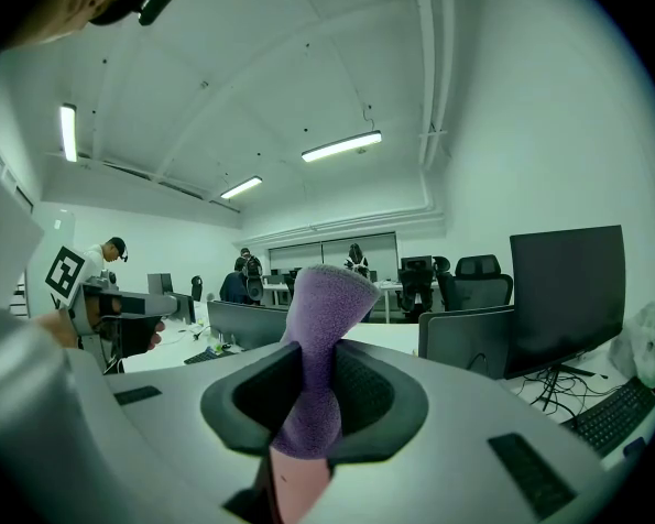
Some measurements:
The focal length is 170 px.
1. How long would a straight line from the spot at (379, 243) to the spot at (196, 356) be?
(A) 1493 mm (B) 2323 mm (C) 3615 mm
C
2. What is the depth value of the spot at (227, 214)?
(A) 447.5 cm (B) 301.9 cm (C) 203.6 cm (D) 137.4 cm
A
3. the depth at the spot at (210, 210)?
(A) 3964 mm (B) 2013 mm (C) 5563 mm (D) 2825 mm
A
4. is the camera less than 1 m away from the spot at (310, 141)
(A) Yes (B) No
B
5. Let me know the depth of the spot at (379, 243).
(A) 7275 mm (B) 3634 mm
B
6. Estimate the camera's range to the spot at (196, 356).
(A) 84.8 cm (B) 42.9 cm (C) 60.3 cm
C
